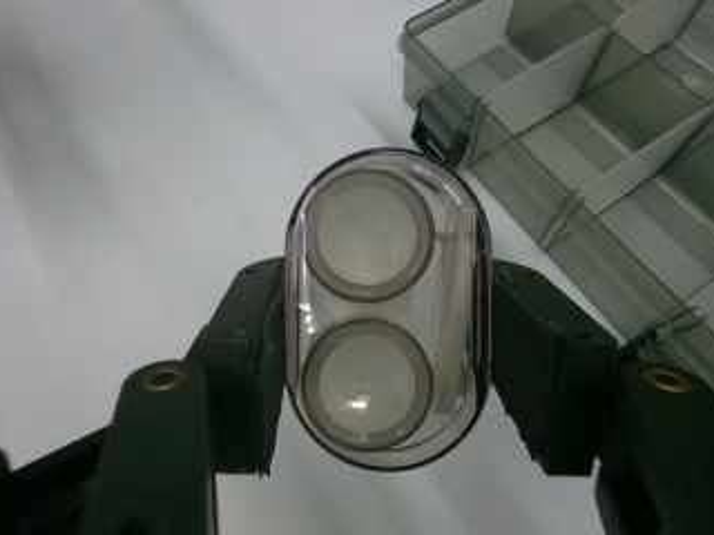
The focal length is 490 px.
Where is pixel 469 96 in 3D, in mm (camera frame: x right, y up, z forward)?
(40, 62, 176)

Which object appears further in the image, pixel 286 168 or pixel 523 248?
pixel 286 168

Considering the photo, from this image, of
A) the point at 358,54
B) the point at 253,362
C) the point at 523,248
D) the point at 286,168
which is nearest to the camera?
the point at 253,362

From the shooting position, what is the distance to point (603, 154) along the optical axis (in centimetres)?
21.1

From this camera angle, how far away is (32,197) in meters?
0.216

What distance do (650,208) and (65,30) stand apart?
11.94 inches

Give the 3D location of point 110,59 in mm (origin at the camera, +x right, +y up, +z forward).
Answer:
(-129, 109, 248)

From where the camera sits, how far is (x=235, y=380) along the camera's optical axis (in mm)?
69

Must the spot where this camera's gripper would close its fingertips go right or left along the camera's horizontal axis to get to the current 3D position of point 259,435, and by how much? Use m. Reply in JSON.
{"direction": "left", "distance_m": 0.020}

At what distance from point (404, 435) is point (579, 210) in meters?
0.111

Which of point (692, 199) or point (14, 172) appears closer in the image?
point (692, 199)

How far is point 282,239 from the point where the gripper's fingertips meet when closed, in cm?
9.8

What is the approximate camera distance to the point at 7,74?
0.810 feet

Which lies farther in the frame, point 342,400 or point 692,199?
point 692,199

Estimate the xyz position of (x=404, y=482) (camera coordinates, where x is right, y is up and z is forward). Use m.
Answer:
(0.016, -0.073, 0.164)

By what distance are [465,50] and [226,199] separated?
12.7cm

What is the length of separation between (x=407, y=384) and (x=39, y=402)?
0.165 metres

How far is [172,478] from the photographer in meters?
0.049

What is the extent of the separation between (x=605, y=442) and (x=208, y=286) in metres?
0.159

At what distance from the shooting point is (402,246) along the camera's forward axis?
0.080 meters

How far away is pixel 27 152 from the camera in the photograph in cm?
22.6

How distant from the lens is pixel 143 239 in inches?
8.07

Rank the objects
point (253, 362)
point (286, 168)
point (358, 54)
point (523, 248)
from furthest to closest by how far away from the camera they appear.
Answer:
point (358, 54) > point (286, 168) > point (523, 248) > point (253, 362)

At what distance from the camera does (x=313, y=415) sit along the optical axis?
0.274 ft

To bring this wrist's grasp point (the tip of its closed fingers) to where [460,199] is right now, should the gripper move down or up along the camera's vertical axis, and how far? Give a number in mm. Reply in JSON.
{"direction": "up", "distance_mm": 18}

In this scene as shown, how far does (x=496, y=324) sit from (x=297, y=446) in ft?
0.359

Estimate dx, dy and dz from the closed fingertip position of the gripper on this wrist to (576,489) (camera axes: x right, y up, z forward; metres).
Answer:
(0.067, -0.067, 0.048)
